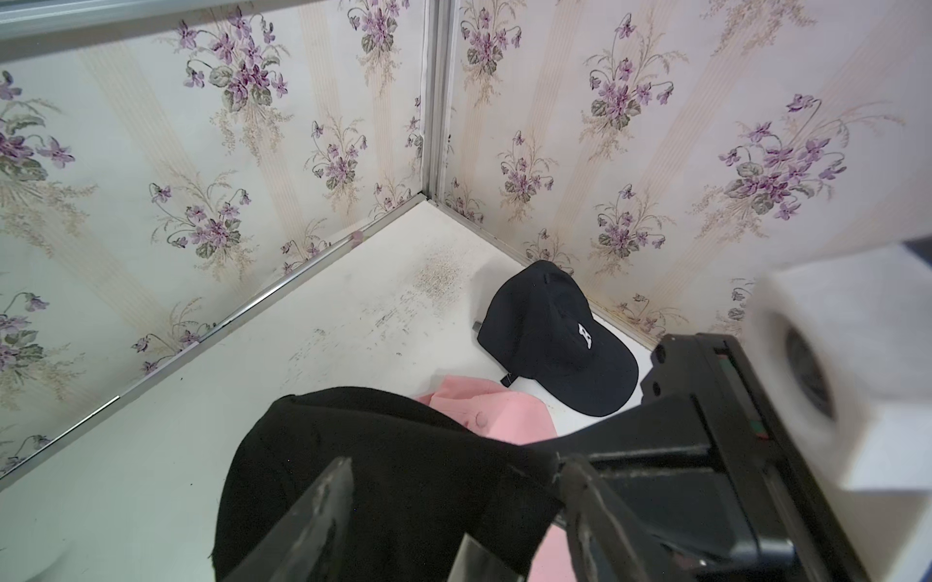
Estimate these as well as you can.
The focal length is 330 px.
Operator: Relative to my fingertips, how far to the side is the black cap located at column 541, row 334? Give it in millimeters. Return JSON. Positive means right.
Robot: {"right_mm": 120}
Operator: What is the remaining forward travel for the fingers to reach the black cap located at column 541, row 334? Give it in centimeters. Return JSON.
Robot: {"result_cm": 33.5}
